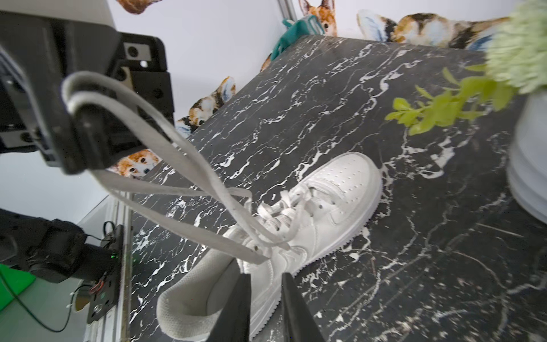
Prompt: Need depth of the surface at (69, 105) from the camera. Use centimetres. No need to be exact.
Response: 6

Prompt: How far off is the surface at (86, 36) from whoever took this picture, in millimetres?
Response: 93

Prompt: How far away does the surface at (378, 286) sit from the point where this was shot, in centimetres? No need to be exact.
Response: 21

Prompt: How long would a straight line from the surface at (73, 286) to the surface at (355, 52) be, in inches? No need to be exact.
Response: 34

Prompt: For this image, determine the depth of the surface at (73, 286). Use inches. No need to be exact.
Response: 18

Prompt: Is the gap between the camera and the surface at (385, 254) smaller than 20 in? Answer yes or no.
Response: Yes

